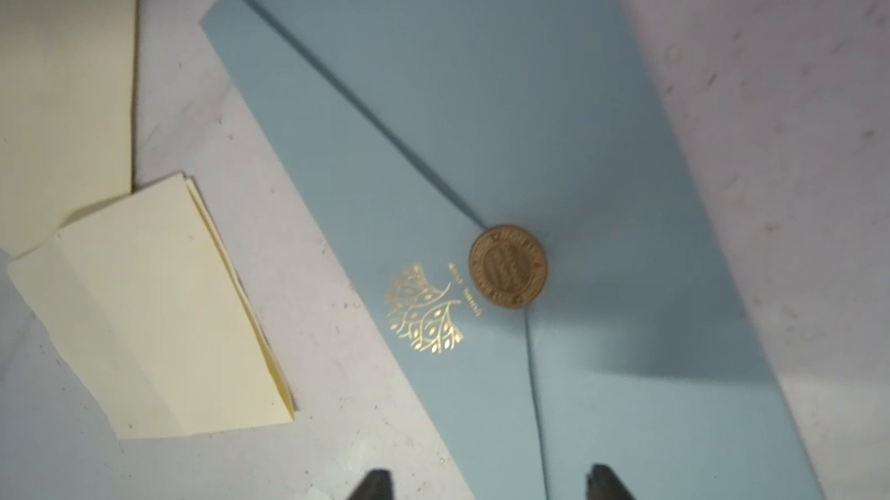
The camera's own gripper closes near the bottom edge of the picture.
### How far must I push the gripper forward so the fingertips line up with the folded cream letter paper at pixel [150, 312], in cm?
8.8 cm

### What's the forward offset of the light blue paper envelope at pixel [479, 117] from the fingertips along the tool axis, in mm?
56 mm

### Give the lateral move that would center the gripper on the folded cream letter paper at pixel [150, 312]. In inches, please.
left by 6.3 in

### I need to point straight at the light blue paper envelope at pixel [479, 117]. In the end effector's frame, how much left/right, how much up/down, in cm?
left by 0.3 cm, up by 7.6 cm

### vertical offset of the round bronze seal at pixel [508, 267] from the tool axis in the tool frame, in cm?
up by 3.4 cm

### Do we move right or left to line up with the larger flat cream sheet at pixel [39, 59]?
left

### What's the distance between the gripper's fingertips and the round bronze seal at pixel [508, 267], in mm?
59 mm

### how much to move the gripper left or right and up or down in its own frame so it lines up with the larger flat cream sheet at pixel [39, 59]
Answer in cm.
left by 18.0 cm, up by 9.1 cm

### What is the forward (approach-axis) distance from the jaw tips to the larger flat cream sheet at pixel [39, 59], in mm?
106 mm

